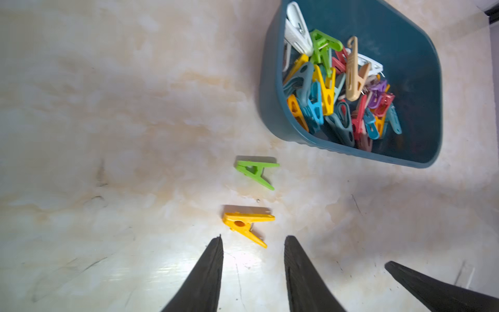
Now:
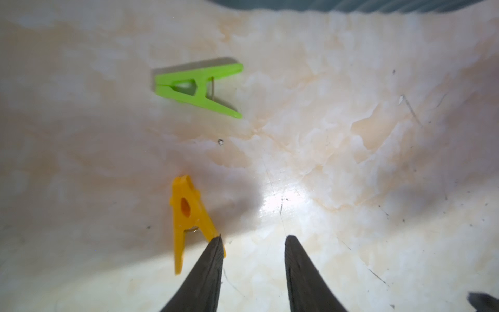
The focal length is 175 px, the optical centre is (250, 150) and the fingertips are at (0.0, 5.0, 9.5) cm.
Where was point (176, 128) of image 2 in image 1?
[238, 187]
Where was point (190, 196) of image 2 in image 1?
[242, 219]
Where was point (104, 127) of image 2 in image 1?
[204, 179]
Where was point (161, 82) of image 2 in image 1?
[241, 164]
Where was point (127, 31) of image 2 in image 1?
[230, 135]
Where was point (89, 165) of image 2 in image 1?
[188, 198]
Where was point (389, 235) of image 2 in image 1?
[342, 286]
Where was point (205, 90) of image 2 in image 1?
[261, 173]
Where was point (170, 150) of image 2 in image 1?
[232, 200]
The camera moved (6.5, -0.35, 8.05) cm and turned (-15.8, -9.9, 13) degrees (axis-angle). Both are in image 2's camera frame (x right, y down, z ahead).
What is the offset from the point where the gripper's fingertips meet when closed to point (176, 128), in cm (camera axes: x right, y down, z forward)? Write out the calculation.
Match in image 1: (238, 187)
Lens distortion: small
Without the rotation = (238, 187) rotated by (15.8, 9.9, -13) degrees = (271, 137)
Shift in x = 271 - 176 = 95 px
Pixels from centre = 271 - 250 = 21 px
Depth = (focal length * move right - pixels from centre * move ahead) / shift = (175 * 6.5 - 21 * 8.05) / 95 = (1137.5 - 169.05) / 95 = 968.45 / 95 = 10.2 cm
Right of the camera = (x - centre x) * depth / focal length = (176 - 250) * 10.2 / 175 = -4.3 cm
Down from the camera = (y - centre y) * depth / focal length = (128 - 150) * 10.2 / 175 = -1.3 cm
Offset = (right, down, depth) - fingertips = (-4.3, -1.3, 10.2) - (0.0, 5.0, 9.5) = (-4.3, -6.3, 0.7) cm
Between the fingers? no
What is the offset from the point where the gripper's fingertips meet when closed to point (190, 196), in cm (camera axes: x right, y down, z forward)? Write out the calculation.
Match in image 1: (242, 219)
Lens distortion: small
Without the rotation = (242, 219) rotated by (15.8, 9.9, -13) degrees = (282, 165)
Shift in x = 282 - 190 = 92 px
Pixels from centre = 282 - 250 = 32 px
Depth = (focal length * move right - pixels from centre * move ahead) / shift = (175 * 6.5 - 32 * 8.05) / 92 = (1137.5 - 257.6) / 92 = 879.9 / 92 = 9.6 cm
Right of the camera = (x - centre x) * depth / focal length = (190 - 250) * 9.6 / 175 = -3.3 cm
Down from the camera = (y - centre y) * depth / focal length = (196 - 150) * 9.6 / 175 = 2.5 cm
Offset = (right, down, depth) - fingertips = (-3.3, 2.5, 9.6) - (0.0, 5.0, 9.5) = (-3.3, -2.5, 0.1) cm
Between the fingers? no
